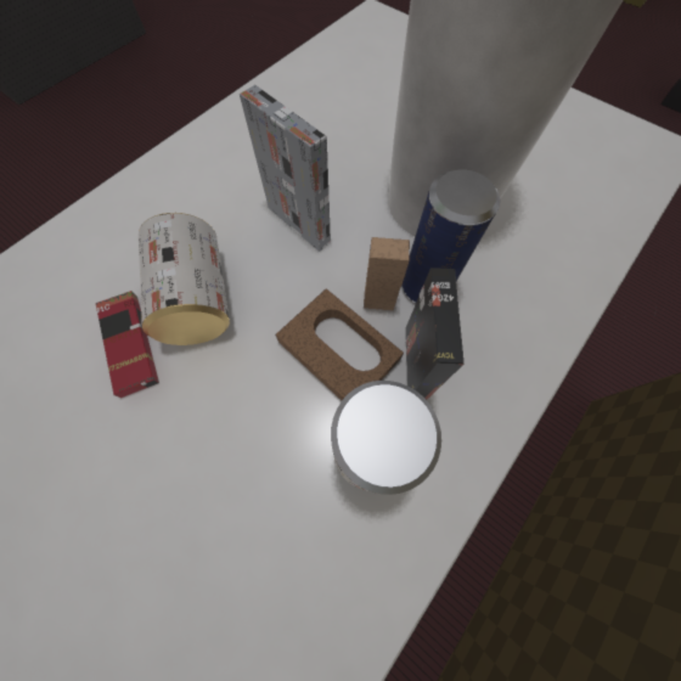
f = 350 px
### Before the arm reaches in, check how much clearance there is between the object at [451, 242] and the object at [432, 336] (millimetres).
25

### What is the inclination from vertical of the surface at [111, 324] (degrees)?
90

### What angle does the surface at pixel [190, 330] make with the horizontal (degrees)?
90

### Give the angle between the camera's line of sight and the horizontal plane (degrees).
68

